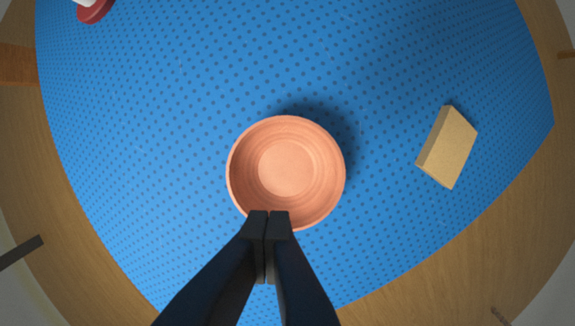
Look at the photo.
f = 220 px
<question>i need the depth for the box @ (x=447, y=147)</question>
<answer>Depth: 211 mm.</answer>
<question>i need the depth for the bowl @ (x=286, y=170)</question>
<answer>Depth: 233 mm.</answer>
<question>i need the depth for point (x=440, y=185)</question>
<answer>Depth: 241 mm.</answer>
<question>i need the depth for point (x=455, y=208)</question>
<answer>Depth: 247 mm.</answer>
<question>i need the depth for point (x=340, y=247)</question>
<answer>Depth: 254 mm.</answer>
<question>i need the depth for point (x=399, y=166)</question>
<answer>Depth: 236 mm.</answer>
